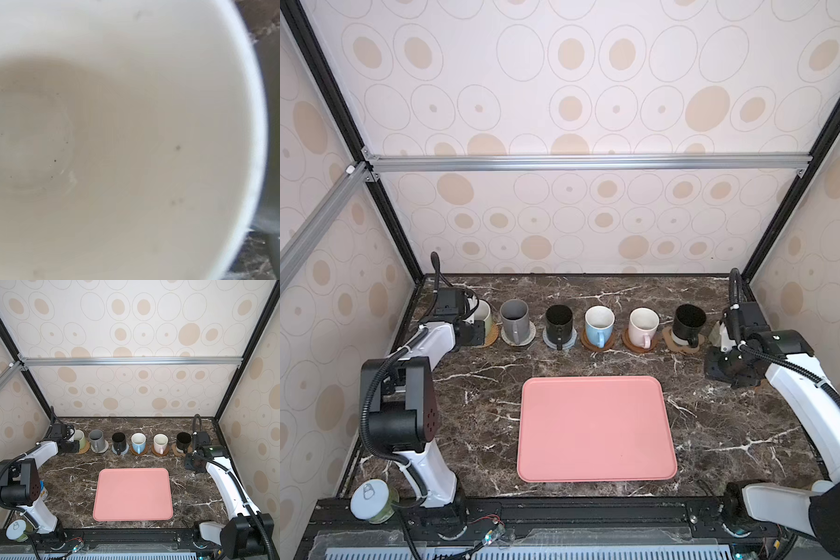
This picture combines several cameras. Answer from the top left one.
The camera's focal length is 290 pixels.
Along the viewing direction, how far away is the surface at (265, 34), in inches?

8.9 inches.

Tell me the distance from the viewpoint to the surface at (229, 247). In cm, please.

5.9 centimeters.

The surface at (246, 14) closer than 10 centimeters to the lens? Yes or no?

No.

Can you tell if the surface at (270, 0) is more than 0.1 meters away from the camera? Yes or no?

Yes.

